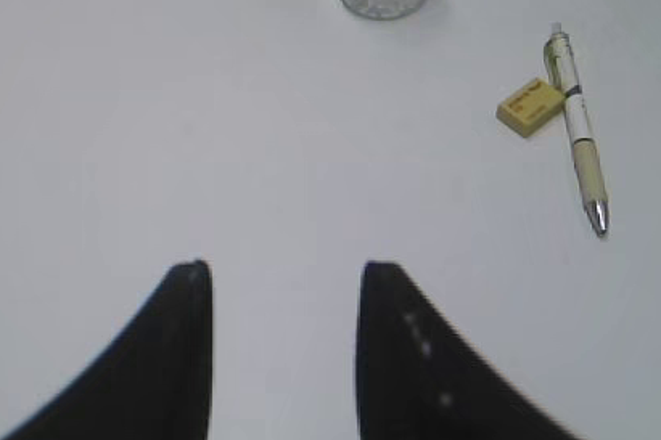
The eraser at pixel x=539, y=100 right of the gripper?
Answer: yes
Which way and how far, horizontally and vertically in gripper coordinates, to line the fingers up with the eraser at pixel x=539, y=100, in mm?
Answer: right by 147 millimeters, then down by 80 millimeters
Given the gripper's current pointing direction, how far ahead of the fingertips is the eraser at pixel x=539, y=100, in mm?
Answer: 311 millimeters
